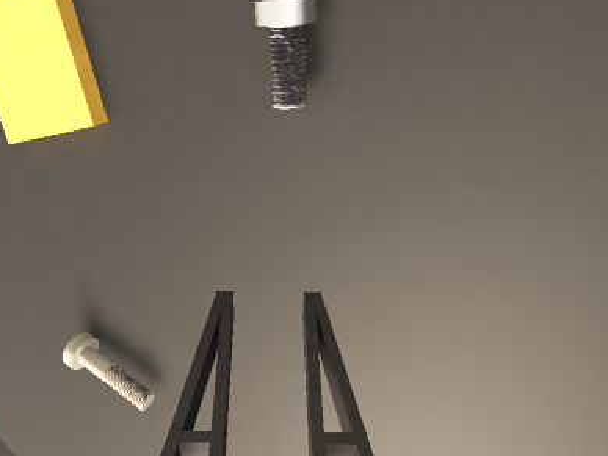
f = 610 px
Out of the tile located at column 35, row 57 and the bolt located at column 287, row 44, which one is the farther away? Answer in a sentence. Of the tile located at column 35, row 57 and the bolt located at column 287, row 44, the one with the larger depth is the tile.
Am I right that pixel column 489, row 409 is closer to the camera than pixel column 141, row 246, or not? (Y/N) Y
Pixel column 123, row 49 or pixel column 320, row 88: which one is farther away from the camera? Answer in a sentence. Between pixel column 123, row 49 and pixel column 320, row 88, the more distant from the lens is pixel column 123, row 49.
Can you tell how far pixel column 510, row 398 is from the camera (centimetres)? Answer in a sentence. In this image, the depth of pixel column 510, row 398 is roughly 20.5 centimetres.
For this image, determine the depth of pixel column 607, row 260. [centimetres] Answer in a sentence. The estimated depth of pixel column 607, row 260 from the camera is 17.5 centimetres.
Let me know the depth of pixel column 474, row 293. [centimetres] Answer in a sentence. Measured from the camera, pixel column 474, row 293 is 19.8 centimetres away.
